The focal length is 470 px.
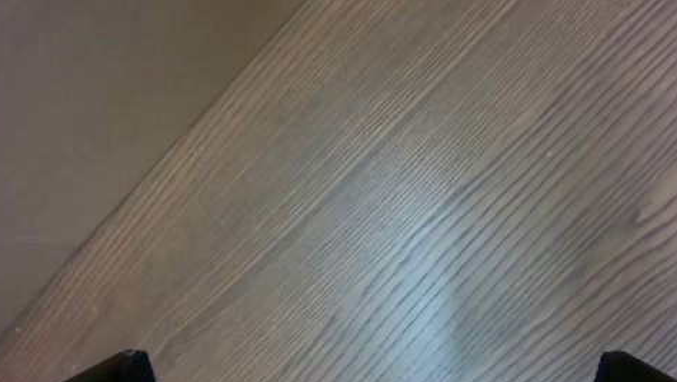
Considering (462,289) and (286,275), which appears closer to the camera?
(462,289)

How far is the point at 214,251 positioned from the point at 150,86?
17.0 cm

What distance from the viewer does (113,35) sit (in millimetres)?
388

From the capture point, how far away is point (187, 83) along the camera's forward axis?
1.562 ft

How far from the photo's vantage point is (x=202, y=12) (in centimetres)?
43.0

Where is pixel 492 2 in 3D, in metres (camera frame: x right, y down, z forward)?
(0.147, -0.180, 0.439)

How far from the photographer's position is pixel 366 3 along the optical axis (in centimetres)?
47.9

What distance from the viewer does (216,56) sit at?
47.7cm

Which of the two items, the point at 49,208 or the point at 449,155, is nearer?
the point at 449,155

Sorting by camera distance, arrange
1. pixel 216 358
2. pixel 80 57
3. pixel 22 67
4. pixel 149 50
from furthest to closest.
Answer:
pixel 216 358 > pixel 149 50 > pixel 80 57 > pixel 22 67

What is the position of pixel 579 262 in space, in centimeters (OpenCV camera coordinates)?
(20.3, 6.0, 37.5)

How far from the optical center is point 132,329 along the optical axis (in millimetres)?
495

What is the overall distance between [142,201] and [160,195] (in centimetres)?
2.4

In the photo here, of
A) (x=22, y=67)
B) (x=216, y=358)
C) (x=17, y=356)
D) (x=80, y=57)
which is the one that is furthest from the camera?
(x=17, y=356)

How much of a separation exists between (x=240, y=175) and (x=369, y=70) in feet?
0.554

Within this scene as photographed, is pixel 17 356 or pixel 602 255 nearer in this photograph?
pixel 602 255

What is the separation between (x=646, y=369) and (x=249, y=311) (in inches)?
16.43

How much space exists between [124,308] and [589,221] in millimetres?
468

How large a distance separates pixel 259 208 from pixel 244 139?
0.075 meters

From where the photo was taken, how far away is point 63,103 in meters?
0.401

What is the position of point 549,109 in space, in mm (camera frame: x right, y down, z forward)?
(188, -73, 405)

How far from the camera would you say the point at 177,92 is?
47.5 cm

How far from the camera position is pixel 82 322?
516 millimetres
